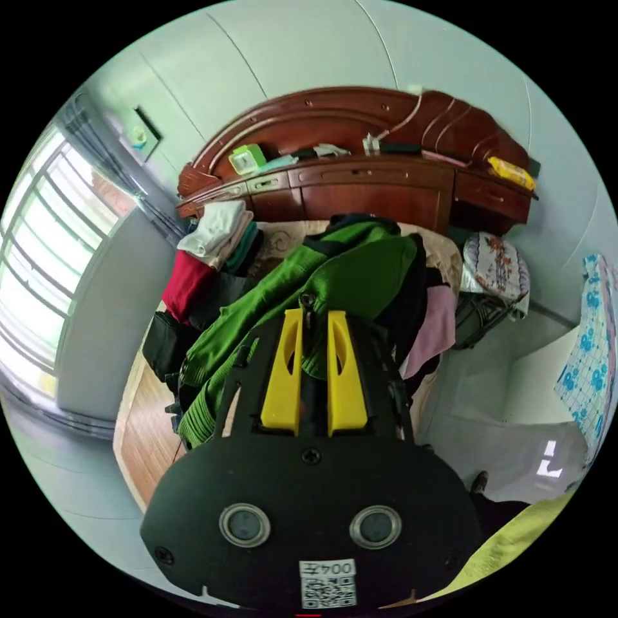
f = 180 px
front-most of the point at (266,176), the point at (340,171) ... the point at (340,171)
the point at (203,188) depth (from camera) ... 1.051 m
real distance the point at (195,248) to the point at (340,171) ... 0.698 m
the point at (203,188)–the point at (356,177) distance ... 1.168 m
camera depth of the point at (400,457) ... 0.043 m
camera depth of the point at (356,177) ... 0.620 m
